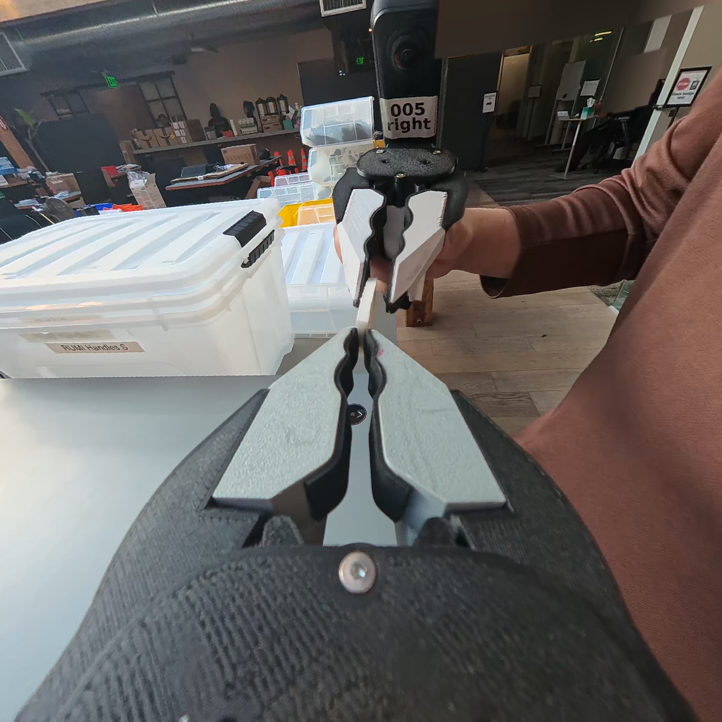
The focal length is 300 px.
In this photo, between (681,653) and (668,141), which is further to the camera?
(668,141)

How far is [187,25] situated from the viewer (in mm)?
4655

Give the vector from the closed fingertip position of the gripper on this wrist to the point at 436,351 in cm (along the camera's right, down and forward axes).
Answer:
(48.0, -4.6, 176.7)

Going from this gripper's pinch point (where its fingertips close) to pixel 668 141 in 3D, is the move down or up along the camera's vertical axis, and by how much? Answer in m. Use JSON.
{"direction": "up", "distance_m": 0.168}

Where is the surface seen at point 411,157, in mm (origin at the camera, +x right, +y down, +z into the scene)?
(37, -152, 226)

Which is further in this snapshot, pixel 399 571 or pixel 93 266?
pixel 93 266

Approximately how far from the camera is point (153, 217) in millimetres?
663

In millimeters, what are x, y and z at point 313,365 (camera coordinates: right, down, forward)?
(-17, 2, 106)

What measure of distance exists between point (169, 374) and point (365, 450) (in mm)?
410

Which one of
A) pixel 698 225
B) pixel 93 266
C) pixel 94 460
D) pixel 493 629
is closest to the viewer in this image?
pixel 493 629

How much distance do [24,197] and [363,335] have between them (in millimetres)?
6928

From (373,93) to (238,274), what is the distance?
6.083 m

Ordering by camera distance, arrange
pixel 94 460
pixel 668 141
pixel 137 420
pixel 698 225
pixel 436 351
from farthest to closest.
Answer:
pixel 436 351 > pixel 137 420 > pixel 94 460 > pixel 668 141 > pixel 698 225

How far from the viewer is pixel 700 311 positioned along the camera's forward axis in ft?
0.519

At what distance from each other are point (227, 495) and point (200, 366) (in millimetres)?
524

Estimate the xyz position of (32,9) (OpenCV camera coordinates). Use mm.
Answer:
(-4655, -4985, 4297)

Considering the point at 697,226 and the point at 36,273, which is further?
the point at 36,273

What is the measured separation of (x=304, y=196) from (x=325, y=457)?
6.791 ft

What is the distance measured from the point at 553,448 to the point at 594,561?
235 millimetres

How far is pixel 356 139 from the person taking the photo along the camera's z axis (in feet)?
5.143

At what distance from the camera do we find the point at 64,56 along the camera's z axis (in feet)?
16.073

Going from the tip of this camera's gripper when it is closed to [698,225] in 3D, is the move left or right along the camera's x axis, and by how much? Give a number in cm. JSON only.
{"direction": "right", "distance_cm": 19.5}

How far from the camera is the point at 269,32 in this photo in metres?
4.840

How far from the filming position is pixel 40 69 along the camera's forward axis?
4.971 meters

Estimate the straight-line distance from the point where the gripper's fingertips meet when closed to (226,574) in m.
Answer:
0.116

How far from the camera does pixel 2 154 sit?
190.65 inches

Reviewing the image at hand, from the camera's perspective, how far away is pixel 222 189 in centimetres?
367.3
